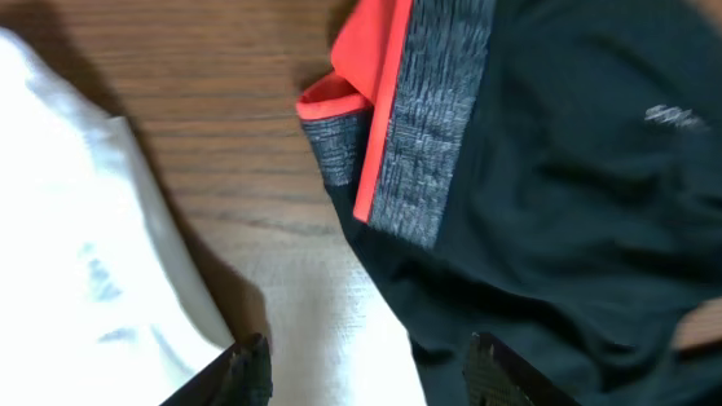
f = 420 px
closer one (the point at (131, 352), the point at (510, 361)) = point at (510, 361)
the point at (287, 199) camera depth (cm) = 24.6
distance camera to the point at (579, 287) (cm) = 26.0
spatial distance the point at (579, 287) to the point at (519, 318) (cm) = 4.2
